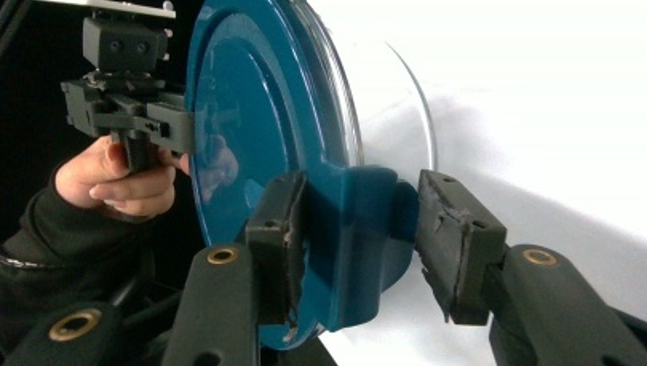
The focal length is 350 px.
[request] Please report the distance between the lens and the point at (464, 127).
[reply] 7.4 inches, roughly.
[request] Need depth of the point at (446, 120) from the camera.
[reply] The point at (446, 120) sits about 7.8 inches away.
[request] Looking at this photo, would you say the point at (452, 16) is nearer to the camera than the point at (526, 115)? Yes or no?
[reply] No.
